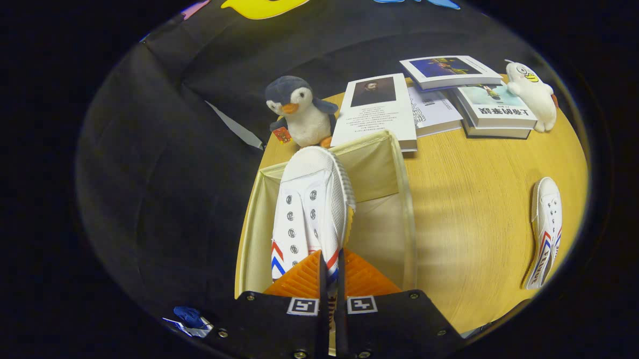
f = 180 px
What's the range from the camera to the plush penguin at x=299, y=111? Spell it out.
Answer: Thirty-six centimetres.
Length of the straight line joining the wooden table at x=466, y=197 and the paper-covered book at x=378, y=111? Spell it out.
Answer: Twenty-six centimetres.
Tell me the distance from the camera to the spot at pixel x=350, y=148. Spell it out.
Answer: Nineteen centimetres.
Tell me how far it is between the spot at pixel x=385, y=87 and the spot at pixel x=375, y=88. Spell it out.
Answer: Three centimetres.
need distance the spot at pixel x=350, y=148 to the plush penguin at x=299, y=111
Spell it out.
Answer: Twenty-two centimetres.
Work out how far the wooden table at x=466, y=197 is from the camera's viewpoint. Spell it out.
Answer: Twenty-three centimetres.
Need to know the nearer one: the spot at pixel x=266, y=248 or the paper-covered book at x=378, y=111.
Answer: The spot at pixel x=266, y=248.
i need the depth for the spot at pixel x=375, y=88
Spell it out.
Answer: Thirty-eight centimetres.
